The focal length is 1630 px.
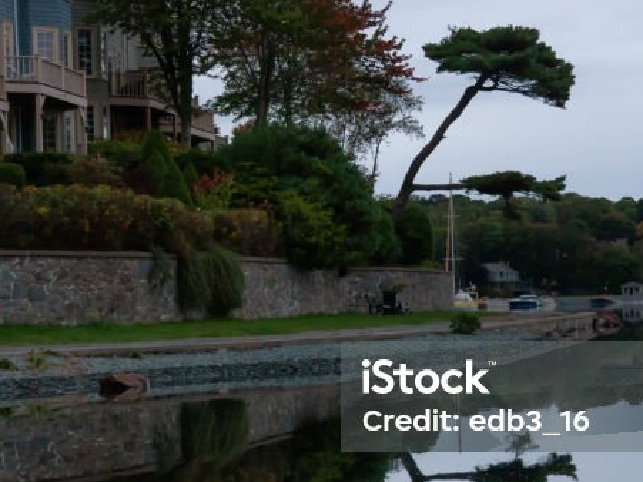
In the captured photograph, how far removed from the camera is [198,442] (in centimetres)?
2250

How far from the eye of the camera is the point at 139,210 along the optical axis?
132 ft

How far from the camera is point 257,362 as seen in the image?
3554 centimetres

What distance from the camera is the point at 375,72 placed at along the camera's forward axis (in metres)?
63.1

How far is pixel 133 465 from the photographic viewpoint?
65.7 feet

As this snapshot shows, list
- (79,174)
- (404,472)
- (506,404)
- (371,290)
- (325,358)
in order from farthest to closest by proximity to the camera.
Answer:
(371,290) → (79,174) → (325,358) → (506,404) → (404,472)

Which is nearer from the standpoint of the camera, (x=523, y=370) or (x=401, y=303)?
(x=523, y=370)

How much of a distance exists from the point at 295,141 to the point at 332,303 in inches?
216

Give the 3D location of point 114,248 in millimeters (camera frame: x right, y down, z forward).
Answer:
(-5026, 191, 39516)

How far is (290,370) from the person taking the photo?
35.9m

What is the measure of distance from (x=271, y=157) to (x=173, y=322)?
1129cm

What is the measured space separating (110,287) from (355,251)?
13651 mm

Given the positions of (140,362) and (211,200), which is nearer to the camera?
(140,362)

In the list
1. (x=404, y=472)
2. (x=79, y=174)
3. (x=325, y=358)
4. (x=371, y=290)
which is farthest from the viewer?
(x=371, y=290)

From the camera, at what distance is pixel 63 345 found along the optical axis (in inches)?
1350

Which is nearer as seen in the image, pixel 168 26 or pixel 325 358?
pixel 325 358

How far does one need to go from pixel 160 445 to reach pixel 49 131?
35.8 m

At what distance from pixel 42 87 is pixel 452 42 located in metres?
17.2

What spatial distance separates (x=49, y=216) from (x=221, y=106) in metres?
26.5

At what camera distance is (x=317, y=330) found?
147 feet

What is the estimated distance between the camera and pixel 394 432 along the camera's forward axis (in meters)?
26.0

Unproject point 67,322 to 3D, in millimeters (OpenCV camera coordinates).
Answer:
(-5888, 1906, 37641)

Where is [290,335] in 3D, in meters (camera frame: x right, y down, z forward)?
(-0.80, 2.41, 41.57)
